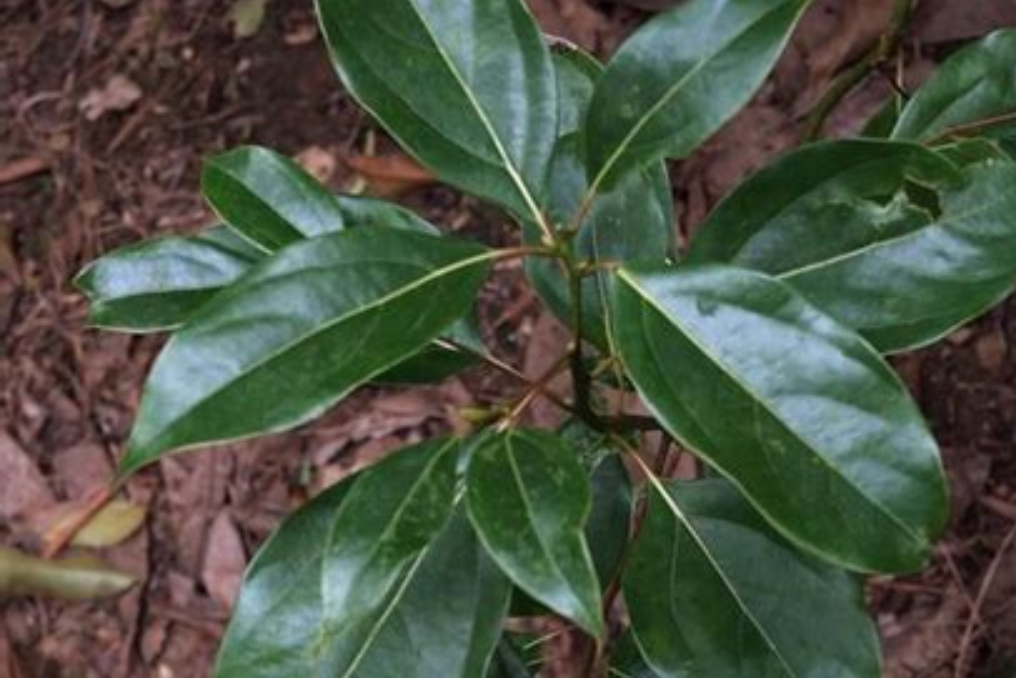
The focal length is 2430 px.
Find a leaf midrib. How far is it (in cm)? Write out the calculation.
Location: (321, 326)
Edges: (158, 431), (491, 251)
Span in pixels = sqrt((491 - 158)^2 + (431 - 251)^2) = 379 px
Real span ≈ 11.2 cm
Distance from the camera = focal length * real span / span in pixels = 2430 * 11.2 / 379 = 71.8 cm
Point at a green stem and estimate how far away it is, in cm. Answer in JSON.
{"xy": [897, 8], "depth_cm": 88.2}
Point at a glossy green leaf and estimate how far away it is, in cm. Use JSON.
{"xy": [346, 664], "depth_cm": 74.2}
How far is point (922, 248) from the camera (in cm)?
75.6
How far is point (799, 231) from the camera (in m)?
0.772
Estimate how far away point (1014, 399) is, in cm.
124.8
